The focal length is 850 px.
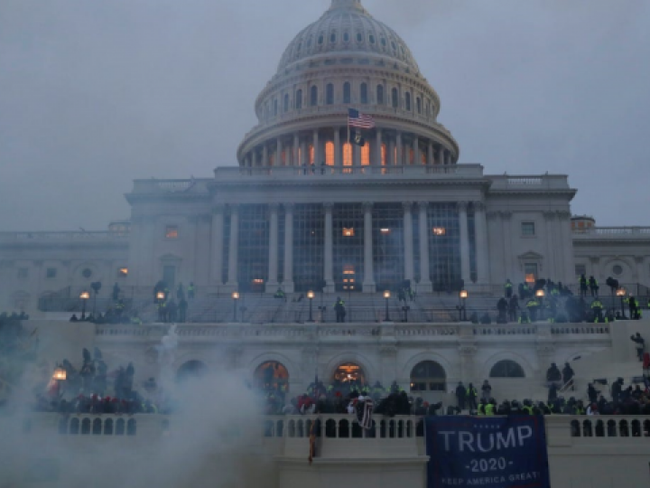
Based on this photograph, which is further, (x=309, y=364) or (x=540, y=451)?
(x=309, y=364)

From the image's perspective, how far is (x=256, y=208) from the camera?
66.7 m

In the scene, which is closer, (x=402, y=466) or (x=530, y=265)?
(x=402, y=466)

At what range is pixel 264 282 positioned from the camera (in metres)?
65.0

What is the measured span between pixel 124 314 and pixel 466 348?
1716cm

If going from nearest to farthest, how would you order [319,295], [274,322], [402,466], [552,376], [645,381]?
[402,466], [645,381], [552,376], [274,322], [319,295]

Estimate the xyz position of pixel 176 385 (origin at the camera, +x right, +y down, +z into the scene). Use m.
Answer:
(-5.64, 5.37, 32.60)

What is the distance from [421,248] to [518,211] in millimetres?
9470

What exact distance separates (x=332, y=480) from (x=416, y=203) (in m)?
46.9

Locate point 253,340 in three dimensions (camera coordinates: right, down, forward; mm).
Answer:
(-3189, 4276, 38035)

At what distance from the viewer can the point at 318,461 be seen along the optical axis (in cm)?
2089

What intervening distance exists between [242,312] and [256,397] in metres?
16.9

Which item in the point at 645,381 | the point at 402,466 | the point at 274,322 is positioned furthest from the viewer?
the point at 274,322

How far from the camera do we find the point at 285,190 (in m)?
66.4

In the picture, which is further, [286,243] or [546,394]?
[286,243]

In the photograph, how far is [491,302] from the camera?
5433 centimetres

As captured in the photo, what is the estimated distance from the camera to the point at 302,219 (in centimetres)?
6638

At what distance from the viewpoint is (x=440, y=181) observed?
65849 mm

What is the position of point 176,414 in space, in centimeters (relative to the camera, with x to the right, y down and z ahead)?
(-393, 450, 2267)

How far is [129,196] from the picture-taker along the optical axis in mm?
68751

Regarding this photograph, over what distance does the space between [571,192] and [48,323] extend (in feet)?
150

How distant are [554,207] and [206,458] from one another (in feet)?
170

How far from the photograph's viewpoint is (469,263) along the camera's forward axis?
64.5 meters
